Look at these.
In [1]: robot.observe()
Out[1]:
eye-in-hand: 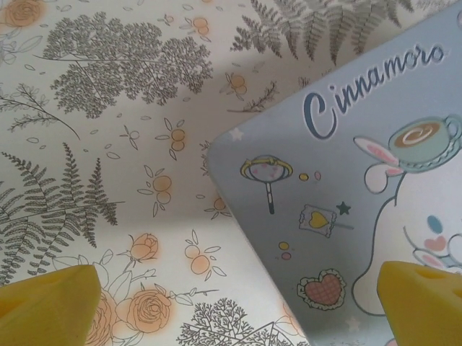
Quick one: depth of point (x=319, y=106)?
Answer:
13.0 centimetres
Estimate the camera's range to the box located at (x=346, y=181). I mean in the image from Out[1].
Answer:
12.9 centimetres
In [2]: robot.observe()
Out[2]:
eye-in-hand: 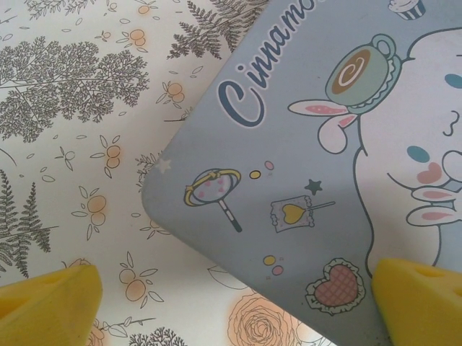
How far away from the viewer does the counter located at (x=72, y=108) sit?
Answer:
20.5 centimetres
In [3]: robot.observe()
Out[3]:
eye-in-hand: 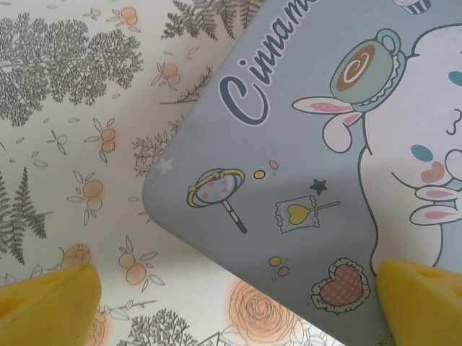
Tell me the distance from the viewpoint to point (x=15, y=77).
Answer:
20.0 centimetres
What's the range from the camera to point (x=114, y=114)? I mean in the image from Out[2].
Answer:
20.0 centimetres
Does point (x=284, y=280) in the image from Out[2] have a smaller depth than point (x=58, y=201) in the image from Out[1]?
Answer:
yes
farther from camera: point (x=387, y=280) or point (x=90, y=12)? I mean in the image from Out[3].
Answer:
point (x=90, y=12)
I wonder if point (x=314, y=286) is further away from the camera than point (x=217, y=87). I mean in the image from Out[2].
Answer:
no
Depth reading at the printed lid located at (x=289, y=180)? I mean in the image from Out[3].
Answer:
10.0 centimetres
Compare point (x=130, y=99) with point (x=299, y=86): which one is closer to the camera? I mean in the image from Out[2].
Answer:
point (x=299, y=86)
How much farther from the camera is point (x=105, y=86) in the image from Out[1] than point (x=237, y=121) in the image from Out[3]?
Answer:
10.4 centimetres
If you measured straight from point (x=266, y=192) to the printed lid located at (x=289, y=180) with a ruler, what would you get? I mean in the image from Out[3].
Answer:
0.9 centimetres
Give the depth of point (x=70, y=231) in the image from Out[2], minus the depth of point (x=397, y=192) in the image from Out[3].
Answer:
8.3 centimetres
